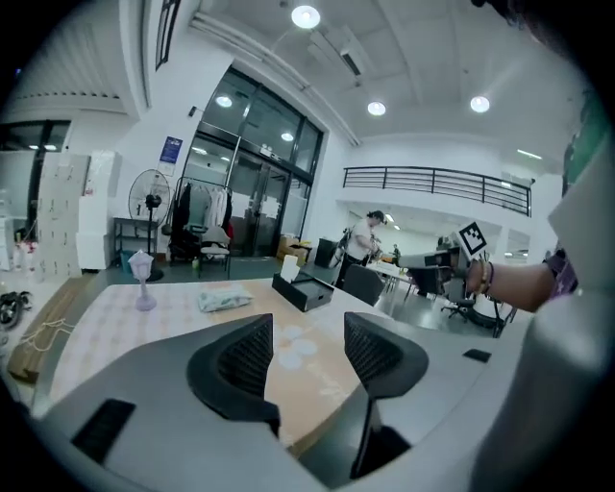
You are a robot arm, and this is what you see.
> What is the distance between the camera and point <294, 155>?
about 13.2 feet
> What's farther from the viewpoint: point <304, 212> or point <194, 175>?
point <304, 212>
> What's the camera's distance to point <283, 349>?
about 1.2 feet
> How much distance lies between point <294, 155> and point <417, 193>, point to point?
about 12.9 feet
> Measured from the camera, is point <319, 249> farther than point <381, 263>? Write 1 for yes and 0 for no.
1
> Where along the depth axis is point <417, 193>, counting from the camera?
about 12.1 feet
